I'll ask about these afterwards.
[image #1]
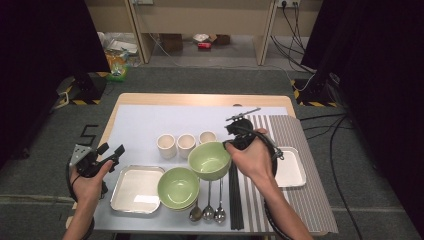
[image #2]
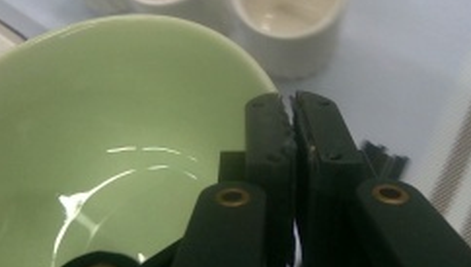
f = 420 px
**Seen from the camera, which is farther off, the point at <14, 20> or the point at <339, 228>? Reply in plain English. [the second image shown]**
The point at <14, 20> is deeper.

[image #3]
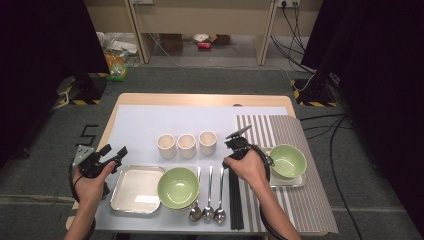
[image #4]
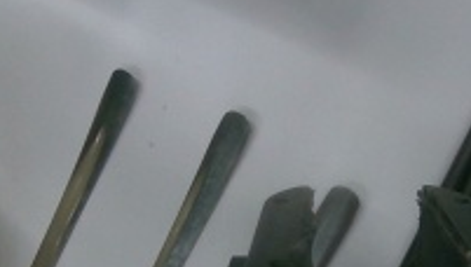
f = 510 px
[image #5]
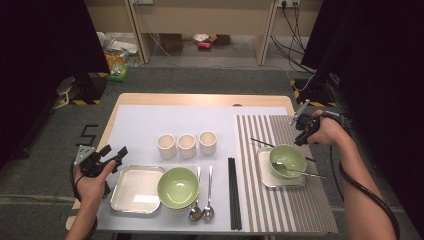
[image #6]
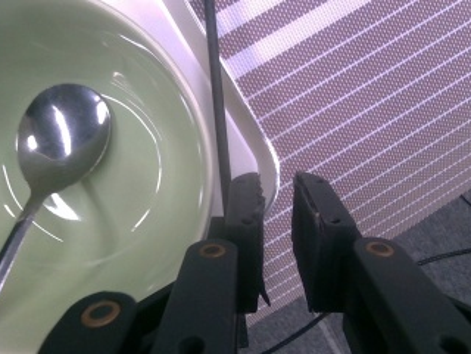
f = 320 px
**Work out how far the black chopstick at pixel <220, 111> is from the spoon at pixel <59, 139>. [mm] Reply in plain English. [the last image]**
Roughly 73mm.

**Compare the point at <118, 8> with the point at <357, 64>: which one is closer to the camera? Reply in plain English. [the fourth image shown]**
Should be the point at <357, 64>.

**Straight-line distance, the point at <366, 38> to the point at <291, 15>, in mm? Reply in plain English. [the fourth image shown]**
About 24mm, straight-line.

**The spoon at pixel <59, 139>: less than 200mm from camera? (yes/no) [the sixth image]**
yes

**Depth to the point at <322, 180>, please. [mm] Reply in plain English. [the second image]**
It's roughly 76mm from the lens.

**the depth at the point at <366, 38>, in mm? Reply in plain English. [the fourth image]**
145mm from the camera.

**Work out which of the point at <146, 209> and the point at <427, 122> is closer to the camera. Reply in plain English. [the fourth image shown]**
Closer: the point at <427, 122>

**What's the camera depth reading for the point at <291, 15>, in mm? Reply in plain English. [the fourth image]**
155mm, roughly.

